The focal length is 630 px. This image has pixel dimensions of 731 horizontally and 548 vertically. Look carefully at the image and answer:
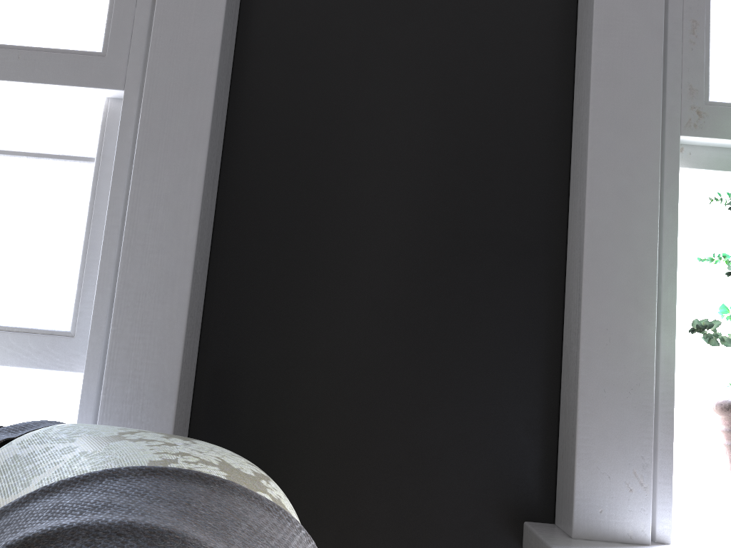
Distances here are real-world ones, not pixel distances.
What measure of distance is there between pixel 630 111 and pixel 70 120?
1447 mm

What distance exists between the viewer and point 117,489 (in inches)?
23.4

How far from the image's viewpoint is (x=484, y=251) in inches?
65.5

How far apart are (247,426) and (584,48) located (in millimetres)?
1311

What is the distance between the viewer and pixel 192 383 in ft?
5.24

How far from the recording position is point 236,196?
1685 mm

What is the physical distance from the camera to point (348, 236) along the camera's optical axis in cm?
167

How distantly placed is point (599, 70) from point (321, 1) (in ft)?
2.53

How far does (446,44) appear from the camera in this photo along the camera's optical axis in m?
1.74

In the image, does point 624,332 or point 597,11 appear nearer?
point 624,332

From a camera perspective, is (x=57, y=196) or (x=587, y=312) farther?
(x=57, y=196)

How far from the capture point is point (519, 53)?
174 cm

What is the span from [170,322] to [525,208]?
3.12 feet

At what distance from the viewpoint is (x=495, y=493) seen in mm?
1583

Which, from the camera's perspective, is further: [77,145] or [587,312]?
[77,145]

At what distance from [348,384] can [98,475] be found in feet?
3.36

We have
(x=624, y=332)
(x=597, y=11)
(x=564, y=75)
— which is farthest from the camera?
(x=564, y=75)

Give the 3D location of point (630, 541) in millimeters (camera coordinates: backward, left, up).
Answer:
(-1434, -601, -577)

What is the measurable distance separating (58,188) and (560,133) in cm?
134

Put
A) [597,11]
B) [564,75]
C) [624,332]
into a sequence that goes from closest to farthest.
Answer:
[624,332] < [597,11] < [564,75]

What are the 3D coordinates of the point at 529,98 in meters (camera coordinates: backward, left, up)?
(-1.72, -0.45, 0.51)

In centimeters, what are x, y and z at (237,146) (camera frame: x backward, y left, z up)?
(-170, 34, 38)

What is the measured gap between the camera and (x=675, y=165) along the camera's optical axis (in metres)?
1.58
